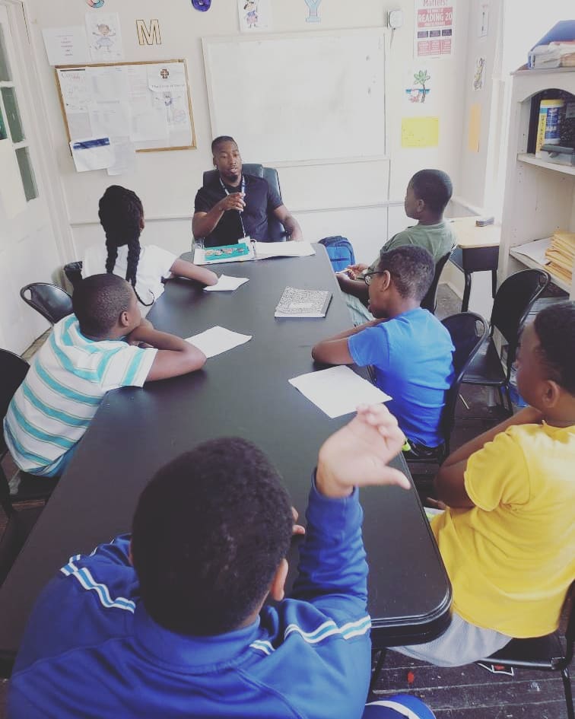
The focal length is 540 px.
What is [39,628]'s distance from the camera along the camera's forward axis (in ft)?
2.28

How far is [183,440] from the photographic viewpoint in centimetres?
129

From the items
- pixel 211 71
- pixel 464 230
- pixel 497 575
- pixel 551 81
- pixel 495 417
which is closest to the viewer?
pixel 497 575

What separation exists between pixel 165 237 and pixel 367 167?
5.66 ft

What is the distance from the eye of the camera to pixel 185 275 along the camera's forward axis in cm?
243

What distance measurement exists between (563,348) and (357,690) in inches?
28.3

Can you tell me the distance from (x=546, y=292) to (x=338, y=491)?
7.78 ft

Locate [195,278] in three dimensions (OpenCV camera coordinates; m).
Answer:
(-0.41, -0.36, 2.41)

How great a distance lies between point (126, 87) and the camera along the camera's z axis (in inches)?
157

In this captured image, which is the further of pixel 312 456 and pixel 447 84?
pixel 447 84

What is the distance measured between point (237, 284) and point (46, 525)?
1.54m

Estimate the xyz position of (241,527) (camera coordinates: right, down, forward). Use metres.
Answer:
(-0.05, 0.17, 0.56)

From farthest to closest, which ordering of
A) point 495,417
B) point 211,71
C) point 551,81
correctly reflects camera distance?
point 211,71 > point 495,417 > point 551,81

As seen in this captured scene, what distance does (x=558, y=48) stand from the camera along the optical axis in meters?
2.07

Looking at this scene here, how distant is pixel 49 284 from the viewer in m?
2.51

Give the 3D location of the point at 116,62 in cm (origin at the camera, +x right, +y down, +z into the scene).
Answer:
(-123, -215, 392)

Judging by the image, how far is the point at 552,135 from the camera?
7.84 feet

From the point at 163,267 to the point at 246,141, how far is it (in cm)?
219

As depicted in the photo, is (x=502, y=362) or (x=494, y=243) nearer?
(x=502, y=362)

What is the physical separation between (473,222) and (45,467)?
9.78ft

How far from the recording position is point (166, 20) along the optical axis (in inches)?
151

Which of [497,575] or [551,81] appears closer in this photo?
[497,575]

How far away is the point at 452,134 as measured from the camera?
167 inches
